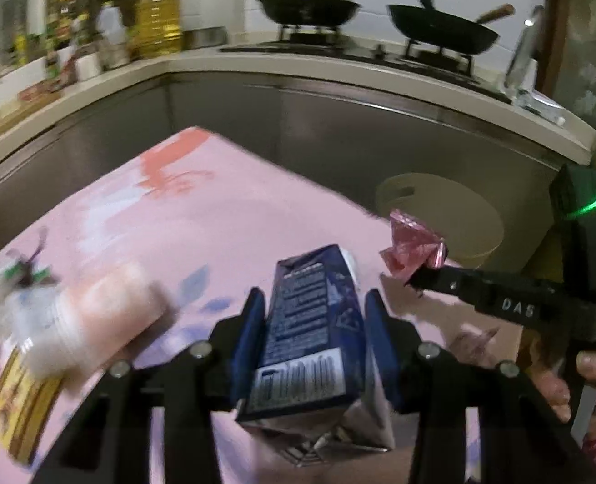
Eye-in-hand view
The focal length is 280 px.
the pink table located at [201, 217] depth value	31.4 cm.
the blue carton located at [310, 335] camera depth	9.5 cm.
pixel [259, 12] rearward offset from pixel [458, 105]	45.7 cm.
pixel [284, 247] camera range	28.8 cm.
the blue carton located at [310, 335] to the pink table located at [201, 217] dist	25.6 cm.
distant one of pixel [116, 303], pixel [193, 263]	Pixel [193, 263].
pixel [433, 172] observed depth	56.0 cm.
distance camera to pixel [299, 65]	52.3 cm.
